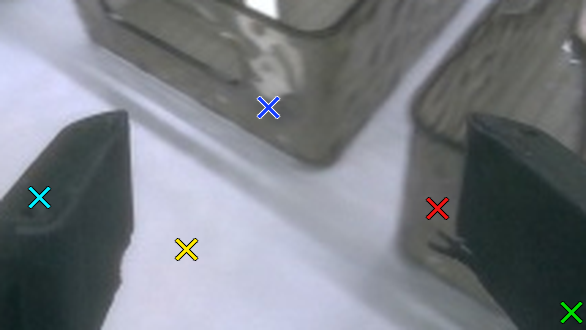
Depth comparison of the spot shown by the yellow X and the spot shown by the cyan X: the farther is the spot shown by the yellow X.
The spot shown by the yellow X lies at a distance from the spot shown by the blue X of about 6 cm.
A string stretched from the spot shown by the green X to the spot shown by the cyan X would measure 7 cm.
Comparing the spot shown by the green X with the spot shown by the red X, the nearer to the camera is the spot shown by the green X.
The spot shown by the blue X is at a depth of 23 cm.
